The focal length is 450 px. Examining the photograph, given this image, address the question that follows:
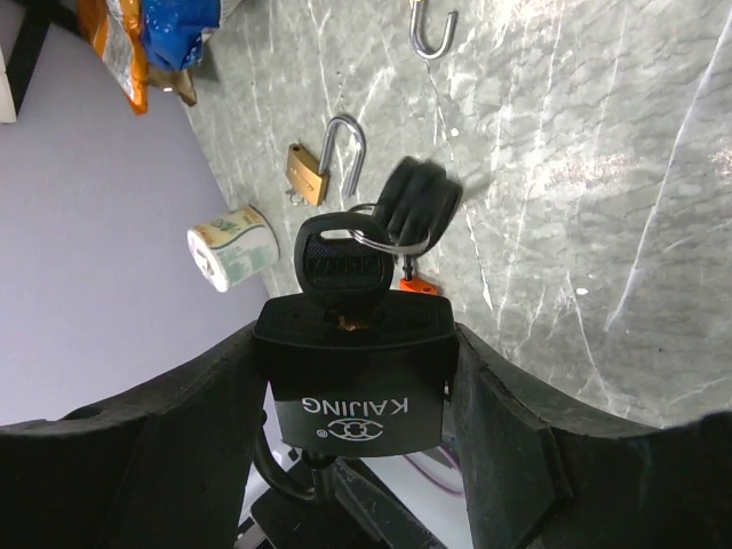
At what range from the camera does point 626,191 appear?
25.3 centimetres

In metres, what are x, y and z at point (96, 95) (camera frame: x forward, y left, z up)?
(0.640, 0.400, 0.254)

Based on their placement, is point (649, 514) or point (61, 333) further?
point (61, 333)

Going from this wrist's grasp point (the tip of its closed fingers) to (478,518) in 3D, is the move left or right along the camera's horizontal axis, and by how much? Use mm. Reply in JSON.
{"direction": "right", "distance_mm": 27}

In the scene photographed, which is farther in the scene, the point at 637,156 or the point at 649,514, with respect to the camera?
the point at 637,156

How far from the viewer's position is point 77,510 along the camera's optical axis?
0.06 metres

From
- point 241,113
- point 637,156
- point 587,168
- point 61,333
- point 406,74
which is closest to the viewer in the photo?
point 637,156

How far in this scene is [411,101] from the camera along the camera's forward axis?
0.34m

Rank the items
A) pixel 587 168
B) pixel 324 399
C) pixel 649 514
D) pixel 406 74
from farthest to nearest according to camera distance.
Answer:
pixel 406 74 > pixel 587 168 > pixel 324 399 > pixel 649 514

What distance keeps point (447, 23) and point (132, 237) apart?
58.9 centimetres

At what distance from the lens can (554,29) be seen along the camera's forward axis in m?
0.24

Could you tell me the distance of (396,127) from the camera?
1.196ft

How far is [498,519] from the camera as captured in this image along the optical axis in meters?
0.08

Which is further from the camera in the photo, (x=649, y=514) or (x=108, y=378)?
(x=108, y=378)

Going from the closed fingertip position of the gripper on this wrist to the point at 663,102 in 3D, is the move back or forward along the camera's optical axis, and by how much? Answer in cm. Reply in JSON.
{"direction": "forward", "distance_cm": 6.9}

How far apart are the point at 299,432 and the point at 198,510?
57 millimetres

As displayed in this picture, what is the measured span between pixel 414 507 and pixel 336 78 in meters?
0.70

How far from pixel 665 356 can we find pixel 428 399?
0.756 feet

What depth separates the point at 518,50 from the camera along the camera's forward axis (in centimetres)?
26.0

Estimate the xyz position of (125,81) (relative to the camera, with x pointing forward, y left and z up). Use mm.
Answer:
(522, 292, 223)

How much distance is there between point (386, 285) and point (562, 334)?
261 mm

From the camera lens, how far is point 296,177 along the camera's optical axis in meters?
0.49

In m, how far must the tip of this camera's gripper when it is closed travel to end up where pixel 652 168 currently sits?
0.19

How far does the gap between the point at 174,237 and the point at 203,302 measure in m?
0.12

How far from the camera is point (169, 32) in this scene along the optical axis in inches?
14.87

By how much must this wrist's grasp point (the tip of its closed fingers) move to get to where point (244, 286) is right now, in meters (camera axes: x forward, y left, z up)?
(0.653, 0.227, -0.007)

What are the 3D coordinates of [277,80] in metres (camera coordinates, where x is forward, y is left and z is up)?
(0.457, 0.099, 0.196)
